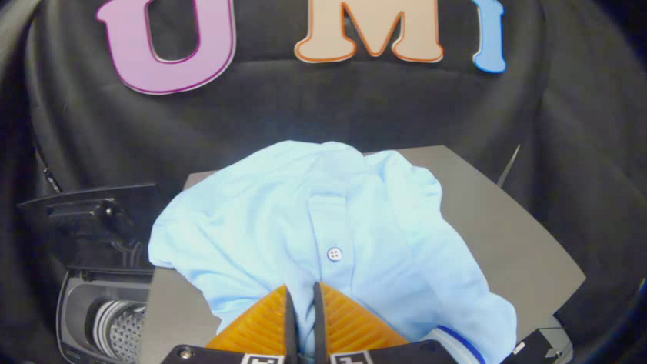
- pixel <192, 269> or pixel <402, 319> farther away: pixel <192, 269>
- pixel <489, 121> range from camera (cm): 60.8
- pixel <114, 75> distance from viewpoint (cm): 32.5
- pixel <478, 338> depth (cm): 8.5
- camera-to-pixel <309, 213> distance (cm): 17.5
